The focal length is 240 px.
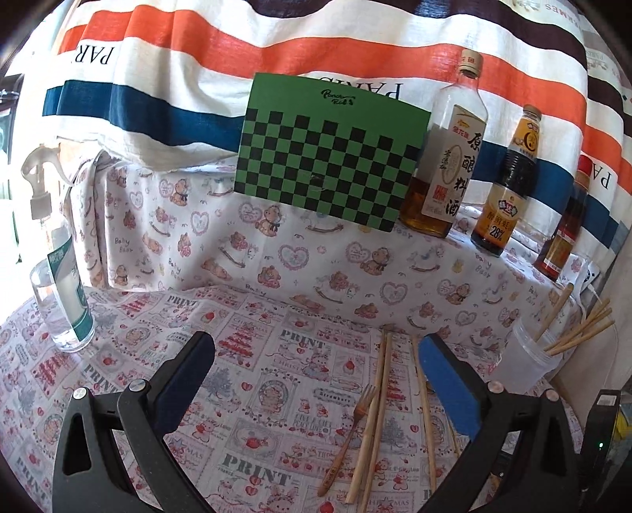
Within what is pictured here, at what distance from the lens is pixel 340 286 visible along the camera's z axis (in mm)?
295

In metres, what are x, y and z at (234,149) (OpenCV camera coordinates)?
(-0.111, -0.158, 0.295)

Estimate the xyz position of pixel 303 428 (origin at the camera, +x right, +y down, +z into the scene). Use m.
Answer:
(-0.010, 0.146, 0.179)

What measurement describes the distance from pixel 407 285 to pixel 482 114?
0.242 m

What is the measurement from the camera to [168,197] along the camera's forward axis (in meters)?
0.275

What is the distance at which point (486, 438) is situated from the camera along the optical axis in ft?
0.133

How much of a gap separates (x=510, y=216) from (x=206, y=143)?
438mm

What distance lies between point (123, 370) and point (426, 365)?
263 millimetres

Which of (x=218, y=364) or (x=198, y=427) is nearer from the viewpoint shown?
(x=198, y=427)

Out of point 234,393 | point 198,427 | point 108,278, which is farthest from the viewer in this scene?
point 108,278

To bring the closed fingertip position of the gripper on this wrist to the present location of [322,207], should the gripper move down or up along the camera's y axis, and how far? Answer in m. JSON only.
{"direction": "up", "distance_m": 0.091}

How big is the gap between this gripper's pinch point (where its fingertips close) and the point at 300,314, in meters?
0.192

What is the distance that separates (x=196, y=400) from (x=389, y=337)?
0.823ft

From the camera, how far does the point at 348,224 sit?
0.263 metres

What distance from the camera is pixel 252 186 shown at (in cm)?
23.8

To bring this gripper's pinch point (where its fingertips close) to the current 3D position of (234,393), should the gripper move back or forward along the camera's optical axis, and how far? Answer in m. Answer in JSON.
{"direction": "forward", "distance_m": 0.063}

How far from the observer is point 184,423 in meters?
0.149

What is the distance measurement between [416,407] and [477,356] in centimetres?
17.8

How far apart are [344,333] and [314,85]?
288 mm

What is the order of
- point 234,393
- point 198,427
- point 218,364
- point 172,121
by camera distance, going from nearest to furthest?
1. point 198,427
2. point 234,393
3. point 218,364
4. point 172,121

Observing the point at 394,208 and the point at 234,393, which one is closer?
the point at 234,393

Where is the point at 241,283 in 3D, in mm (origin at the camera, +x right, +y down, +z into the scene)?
(-98, 27, 315)

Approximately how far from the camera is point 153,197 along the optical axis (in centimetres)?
27.8

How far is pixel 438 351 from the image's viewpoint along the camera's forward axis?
8.9cm

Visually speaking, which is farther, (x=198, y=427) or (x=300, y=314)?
(x=300, y=314)

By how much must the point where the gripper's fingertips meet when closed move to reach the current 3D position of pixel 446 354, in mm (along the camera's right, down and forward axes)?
(55, 3, -46)

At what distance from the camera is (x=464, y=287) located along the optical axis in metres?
0.280
